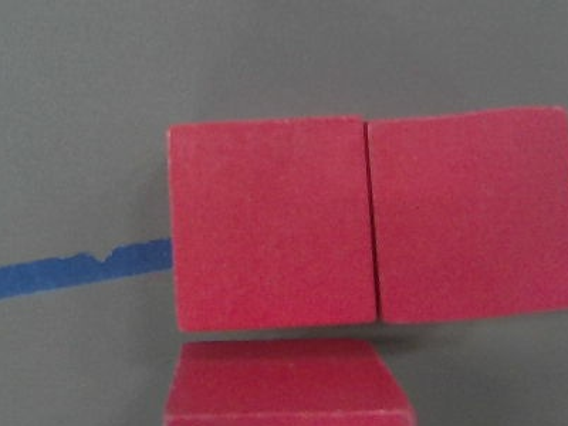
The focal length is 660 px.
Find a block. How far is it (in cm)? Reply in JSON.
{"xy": [270, 195], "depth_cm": 16.0}
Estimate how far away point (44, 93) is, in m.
0.21
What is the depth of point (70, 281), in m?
0.21
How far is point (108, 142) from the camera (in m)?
0.21
